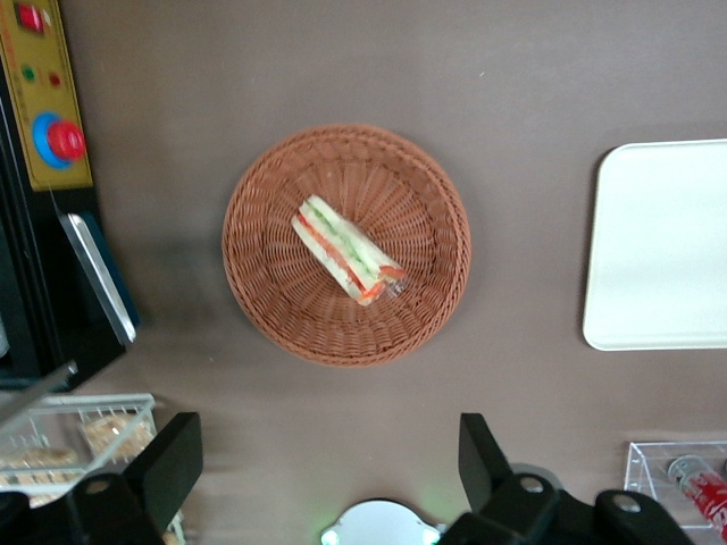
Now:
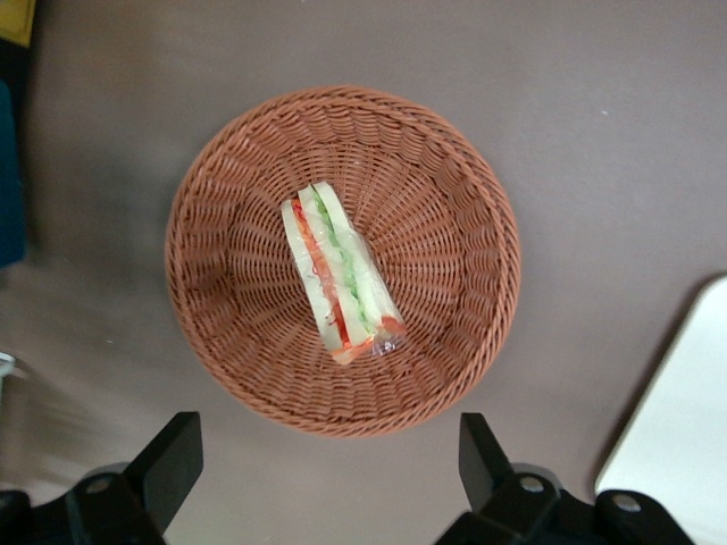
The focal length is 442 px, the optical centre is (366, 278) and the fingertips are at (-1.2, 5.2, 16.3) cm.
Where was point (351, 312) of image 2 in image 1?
[359, 271]
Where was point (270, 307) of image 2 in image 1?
[310, 292]
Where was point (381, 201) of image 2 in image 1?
[355, 193]
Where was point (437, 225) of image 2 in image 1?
[399, 194]
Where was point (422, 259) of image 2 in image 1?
[397, 221]
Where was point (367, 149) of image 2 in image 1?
[333, 162]
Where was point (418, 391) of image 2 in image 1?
[429, 310]
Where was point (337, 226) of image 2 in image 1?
[332, 221]
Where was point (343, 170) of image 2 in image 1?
[322, 183]
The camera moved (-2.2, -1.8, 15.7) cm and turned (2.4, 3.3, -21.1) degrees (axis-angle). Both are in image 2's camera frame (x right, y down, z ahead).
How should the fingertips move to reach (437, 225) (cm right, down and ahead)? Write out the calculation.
Same point in image 1: (399, 194)
Lens distortion: small
Without the rotation = (399, 194) rotated by (-2.4, -3.3, 21.1) degrees = (398, 226)
Disparity in x = 398 - 437 = -39 px
Pixels from centre = 398 - 366 = 32 px
Depth = (focal length * move right - pixels from centre * move ahead) / disparity = (442 * (-2.2) - 32 * 15.7) / (-39) = (-972.4 - 502.4) / (-39) = -1474.8 / (-39) = 37.8 cm
Right of the camera = (x - centre x) * depth / focal length = (437 - 366) * 37.8 / 442 = 6.1 cm
Down from the camera = (y - centre y) * depth / focal length = (225 - 278) * 37.8 / 442 = -4.5 cm
Offset = (right, down, depth) - fingertips = (6.1, -4.5, 37.8) - (-1.2, 5.2, 16.3) = (7.3, -9.7, 21.5) cm
Between the fingers? no
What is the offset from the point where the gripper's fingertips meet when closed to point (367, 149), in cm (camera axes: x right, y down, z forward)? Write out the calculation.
Same point in image 1: (333, 162)
Lens distortion: small
Without the rotation = (333, 162) rotated by (-2.4, -3.3, 21.1) degrees = (349, 172)
Disparity in y = 172 - 149 = 23 px
Pixels from centre = 172 - 278 = -106 px
Depth = (focal length * move down - pixels from centre * move ahead) / disparity = (442 * (-1.8) - (-106) * 15.7) / 23 = (-795.6 - (-1664.2)) / 23 = 868.6 / 23 = 37.8 cm
Right of the camera = (x - centre x) * depth / focal length = (367 - 366) * 37.8 / 442 = 0.1 cm
Down from the camera = (y - centre y) * depth / focal length = (149 - 278) * 37.8 / 442 = -11.0 cm
Offset = (right, down, depth) - fingertips = (0.1, -11.0, 37.8) - (-1.2, 5.2, 16.3) = (1.3, -16.2, 21.5) cm
Between the fingers? no
